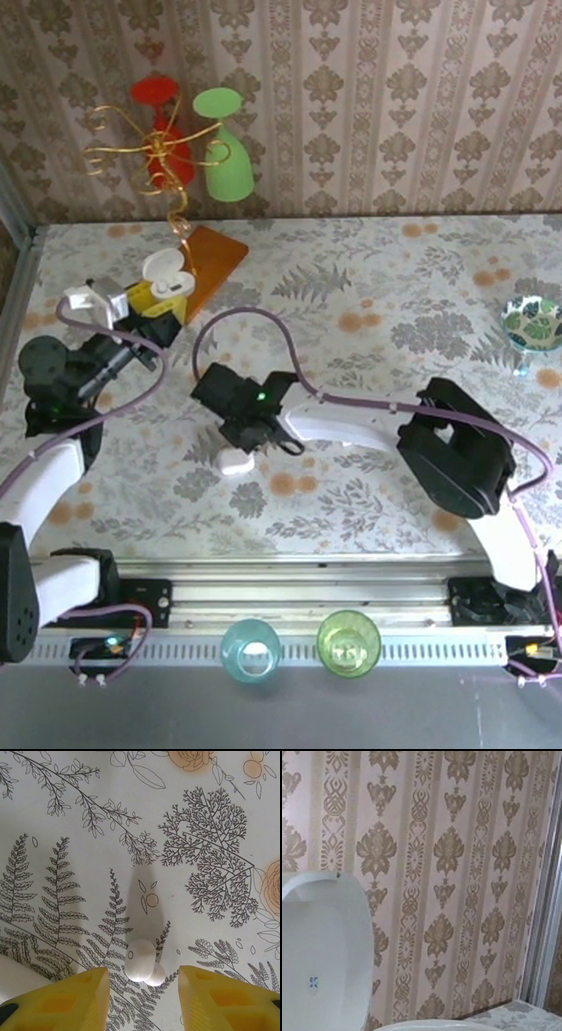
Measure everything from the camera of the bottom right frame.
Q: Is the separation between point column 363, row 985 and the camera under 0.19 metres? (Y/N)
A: Y
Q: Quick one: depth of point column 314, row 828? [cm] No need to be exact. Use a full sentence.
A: The distance from the camera to point column 314, row 828 is 57 centimetres.
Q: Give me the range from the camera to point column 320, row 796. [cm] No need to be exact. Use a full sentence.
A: Point column 320, row 796 has a depth from the camera of 57 centimetres.
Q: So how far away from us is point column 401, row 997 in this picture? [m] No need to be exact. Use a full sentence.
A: The distance from the camera to point column 401, row 997 is 0.73 metres.
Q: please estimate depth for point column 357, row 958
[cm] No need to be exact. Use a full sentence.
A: Looking through the camera, point column 357, row 958 is about 11 centimetres away.
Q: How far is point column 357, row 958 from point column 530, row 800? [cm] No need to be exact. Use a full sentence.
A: The 3D distance between point column 357, row 958 and point column 530, row 800 comes to 80 centimetres.
